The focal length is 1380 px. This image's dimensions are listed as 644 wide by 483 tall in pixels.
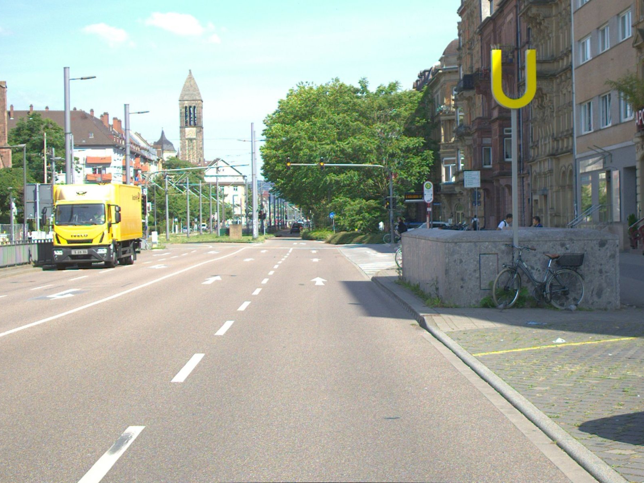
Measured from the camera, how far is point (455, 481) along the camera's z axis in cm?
816

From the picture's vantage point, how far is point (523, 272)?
77.0 ft

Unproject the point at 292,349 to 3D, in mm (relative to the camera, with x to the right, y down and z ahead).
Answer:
(-364, 1305, 16694)

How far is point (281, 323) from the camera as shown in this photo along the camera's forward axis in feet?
69.4

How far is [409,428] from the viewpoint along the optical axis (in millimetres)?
10254

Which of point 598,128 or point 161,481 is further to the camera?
point 598,128

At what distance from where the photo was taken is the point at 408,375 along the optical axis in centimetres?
1390

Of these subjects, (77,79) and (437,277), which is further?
(77,79)

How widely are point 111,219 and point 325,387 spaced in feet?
134

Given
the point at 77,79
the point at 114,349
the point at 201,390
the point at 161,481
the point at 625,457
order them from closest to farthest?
1. the point at 161,481
2. the point at 625,457
3. the point at 201,390
4. the point at 114,349
5. the point at 77,79

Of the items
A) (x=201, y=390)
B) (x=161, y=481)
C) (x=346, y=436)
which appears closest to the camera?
(x=161, y=481)

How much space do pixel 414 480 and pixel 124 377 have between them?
5958 millimetres

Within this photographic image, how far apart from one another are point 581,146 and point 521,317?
50510 millimetres

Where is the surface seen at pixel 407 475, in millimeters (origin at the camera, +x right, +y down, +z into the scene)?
(523, 1412, 8400)

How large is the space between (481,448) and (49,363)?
683cm

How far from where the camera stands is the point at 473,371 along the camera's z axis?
1432cm

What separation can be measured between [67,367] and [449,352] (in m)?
4.61

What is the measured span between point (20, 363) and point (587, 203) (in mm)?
57331

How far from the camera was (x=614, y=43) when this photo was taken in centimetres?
6386

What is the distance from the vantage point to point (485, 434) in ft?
32.8

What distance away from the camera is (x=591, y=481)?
819cm

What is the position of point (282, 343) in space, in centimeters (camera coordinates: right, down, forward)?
(-50, 129, 1750)

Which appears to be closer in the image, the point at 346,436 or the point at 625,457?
the point at 625,457
